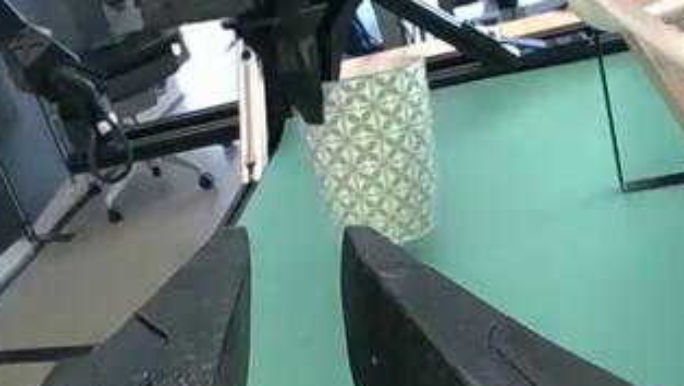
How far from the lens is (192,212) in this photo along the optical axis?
7.173ft

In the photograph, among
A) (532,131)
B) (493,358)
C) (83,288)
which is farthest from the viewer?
(83,288)

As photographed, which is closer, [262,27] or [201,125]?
[262,27]

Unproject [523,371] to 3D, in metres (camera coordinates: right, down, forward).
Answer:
(0.016, 0.016, 0.068)

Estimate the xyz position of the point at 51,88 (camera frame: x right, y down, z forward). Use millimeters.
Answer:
(-308, -110, 714)

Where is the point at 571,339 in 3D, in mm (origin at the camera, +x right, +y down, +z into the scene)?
(112, 72, 375)

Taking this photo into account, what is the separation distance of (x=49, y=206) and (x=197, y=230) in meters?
0.617

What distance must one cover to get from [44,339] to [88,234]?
1.819 ft

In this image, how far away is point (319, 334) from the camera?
42.6cm

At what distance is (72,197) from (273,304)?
2147 millimetres

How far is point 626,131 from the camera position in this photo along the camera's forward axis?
542 millimetres

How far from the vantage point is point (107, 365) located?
0.064m

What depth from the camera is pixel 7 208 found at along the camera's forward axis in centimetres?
216.7

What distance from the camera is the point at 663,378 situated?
340 millimetres

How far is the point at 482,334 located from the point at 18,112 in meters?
2.411

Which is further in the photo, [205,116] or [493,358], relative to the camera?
[205,116]

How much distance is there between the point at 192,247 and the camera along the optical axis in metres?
1.998

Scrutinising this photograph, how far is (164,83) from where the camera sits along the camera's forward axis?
216.0cm

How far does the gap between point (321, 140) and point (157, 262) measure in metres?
1.607

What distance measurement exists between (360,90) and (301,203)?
159mm

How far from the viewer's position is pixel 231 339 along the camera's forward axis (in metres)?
0.075

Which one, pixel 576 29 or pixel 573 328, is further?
pixel 576 29

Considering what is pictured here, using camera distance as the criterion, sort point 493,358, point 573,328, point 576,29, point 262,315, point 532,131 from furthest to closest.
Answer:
point 576,29 → point 532,131 → point 262,315 → point 573,328 → point 493,358
